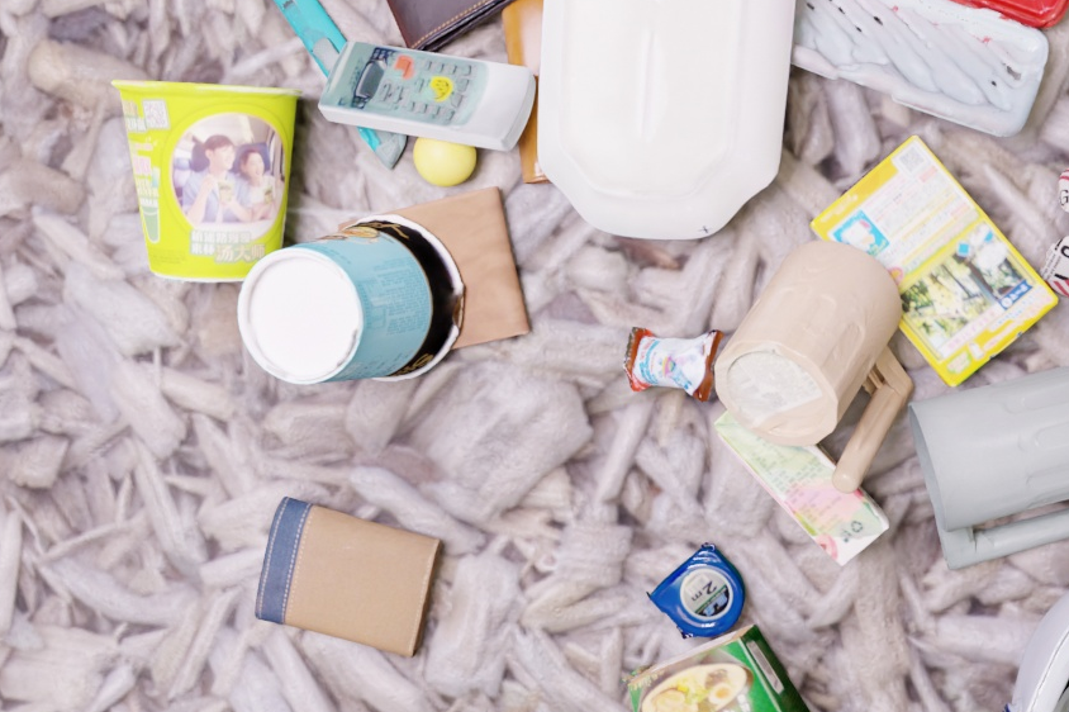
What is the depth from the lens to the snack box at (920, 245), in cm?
73.8
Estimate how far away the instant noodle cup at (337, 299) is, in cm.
71.7
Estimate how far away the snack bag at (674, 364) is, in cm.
73.4
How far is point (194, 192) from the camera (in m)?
0.693
